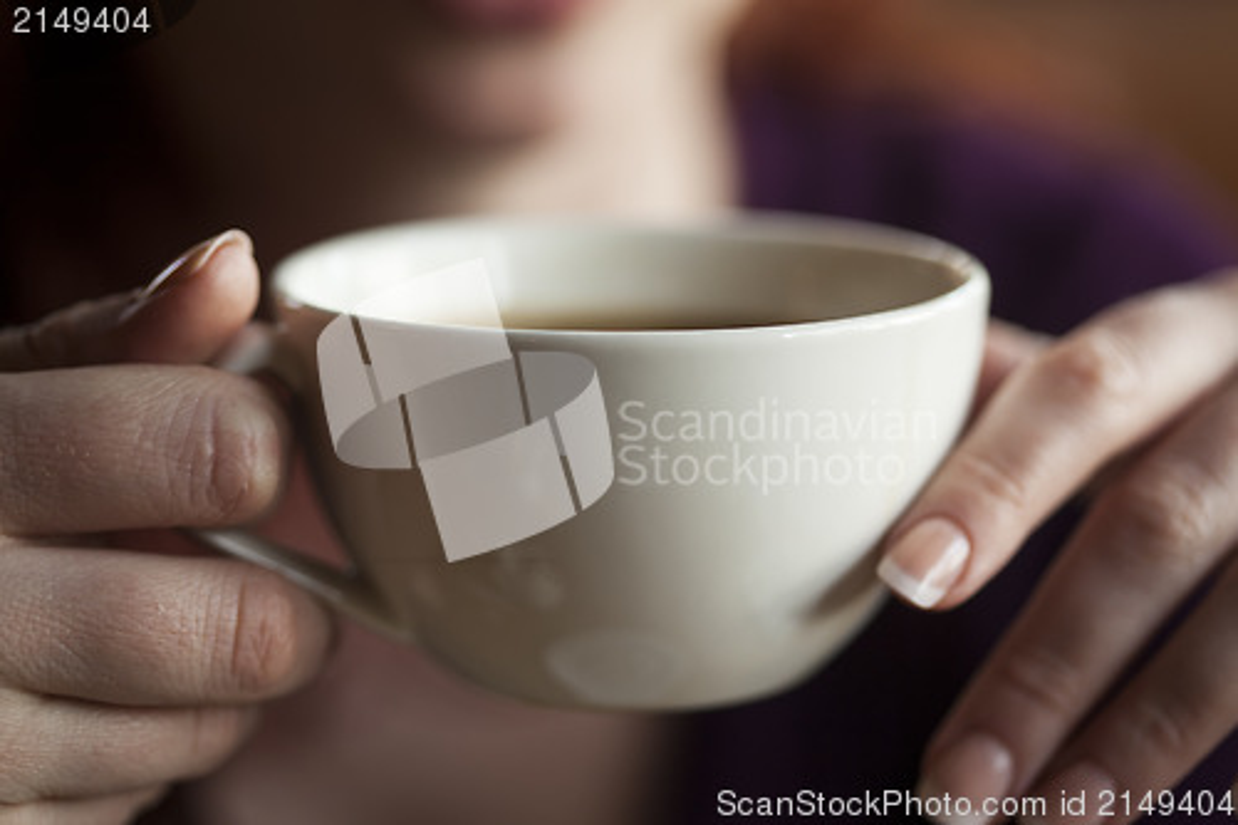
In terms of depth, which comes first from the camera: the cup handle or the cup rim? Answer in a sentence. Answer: The cup handle sits closer.
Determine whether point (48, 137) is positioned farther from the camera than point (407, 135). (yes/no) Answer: no
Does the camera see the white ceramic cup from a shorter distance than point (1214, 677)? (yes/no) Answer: yes
